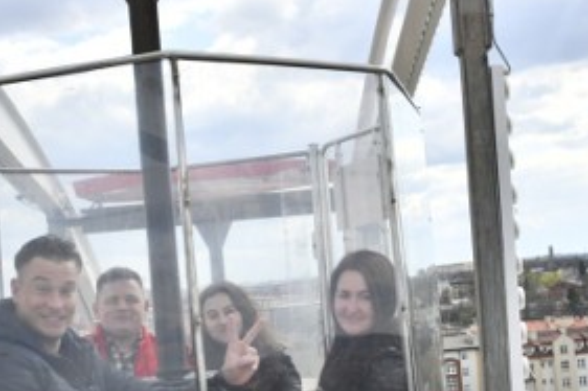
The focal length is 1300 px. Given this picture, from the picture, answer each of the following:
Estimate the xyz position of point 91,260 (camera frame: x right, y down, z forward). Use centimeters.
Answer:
(-58, 18, 369)

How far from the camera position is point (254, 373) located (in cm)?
374

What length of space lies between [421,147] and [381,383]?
3.05 ft

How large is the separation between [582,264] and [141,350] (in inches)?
1690

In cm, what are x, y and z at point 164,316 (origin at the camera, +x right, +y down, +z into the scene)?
(-36, 34, 363)

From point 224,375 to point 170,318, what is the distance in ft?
0.75

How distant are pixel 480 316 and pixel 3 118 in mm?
1715

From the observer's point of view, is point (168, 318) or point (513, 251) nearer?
point (168, 318)

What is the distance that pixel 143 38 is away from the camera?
15.3ft

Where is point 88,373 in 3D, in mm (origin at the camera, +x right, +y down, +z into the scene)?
(-584, 507, 3688)

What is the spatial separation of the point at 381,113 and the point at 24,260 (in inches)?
46.8

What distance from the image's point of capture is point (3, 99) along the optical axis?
379 cm

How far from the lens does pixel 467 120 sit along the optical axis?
437cm

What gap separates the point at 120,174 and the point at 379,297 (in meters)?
0.89

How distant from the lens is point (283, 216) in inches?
153

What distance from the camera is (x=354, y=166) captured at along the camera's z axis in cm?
406

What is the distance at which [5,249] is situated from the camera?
3740 mm

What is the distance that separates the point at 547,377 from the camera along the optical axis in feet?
164

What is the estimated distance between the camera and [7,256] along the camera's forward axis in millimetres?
3737

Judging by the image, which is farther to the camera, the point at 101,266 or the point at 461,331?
the point at 461,331

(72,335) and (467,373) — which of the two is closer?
(72,335)
